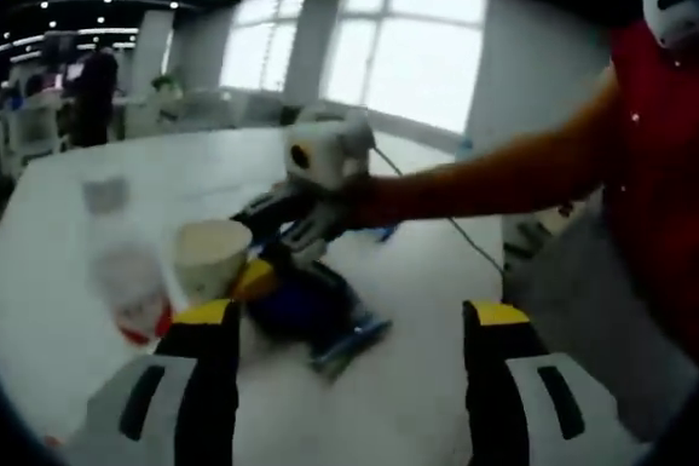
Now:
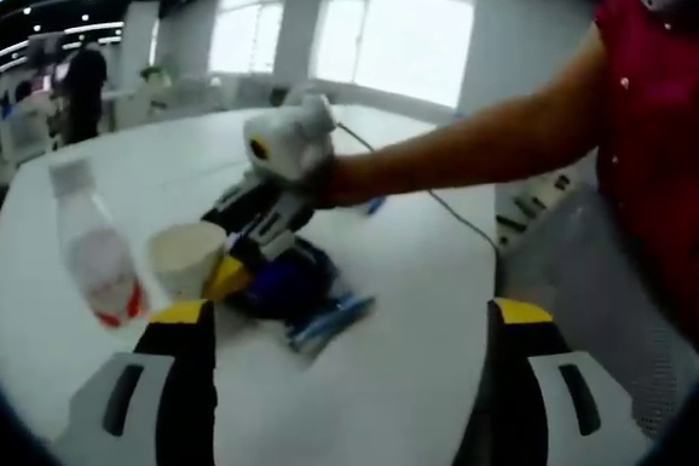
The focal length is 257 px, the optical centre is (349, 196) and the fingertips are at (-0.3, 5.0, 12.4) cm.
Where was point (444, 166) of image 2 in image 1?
[469, 194]
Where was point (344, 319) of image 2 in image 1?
[362, 342]
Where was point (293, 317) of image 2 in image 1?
[315, 340]
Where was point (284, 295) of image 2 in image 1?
[306, 316]
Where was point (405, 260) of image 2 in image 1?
[420, 286]
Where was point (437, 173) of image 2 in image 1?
[463, 200]
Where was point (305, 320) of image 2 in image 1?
[328, 343]
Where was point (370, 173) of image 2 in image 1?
[401, 195]
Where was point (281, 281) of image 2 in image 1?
[303, 301]
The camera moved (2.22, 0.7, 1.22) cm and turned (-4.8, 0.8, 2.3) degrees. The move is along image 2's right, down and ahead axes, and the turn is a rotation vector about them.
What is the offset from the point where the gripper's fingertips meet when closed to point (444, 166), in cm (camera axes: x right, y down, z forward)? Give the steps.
Same point in image 1: (469, 194)
Lens distortion: too large to triangulate
Depth ≈ 23.5 cm
Right of the camera ≈ 9.2 cm
Down from the camera ≈ -2.9 cm
From the fingertips = (right, down, depth) - fingertips = (9.2, -2.9, 23.5) - (-0.3, 5.0, 12.4) = (9.5, -7.9, 11.1) cm
Between the fingers? no
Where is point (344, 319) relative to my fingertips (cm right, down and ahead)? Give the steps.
Same point in image 1: (362, 342)
Lens distortion: too large to triangulate
Depth ≈ 22.7 cm
Right of the camera ≈ -0.4 cm
Down from the camera ≈ 11.9 cm
From the fingertips = (right, down, depth) - fingertips = (-0.4, 11.9, 22.7) - (-0.3, 5.0, 12.4) = (-0.1, 6.9, 10.3) cm
Between the fingers? no
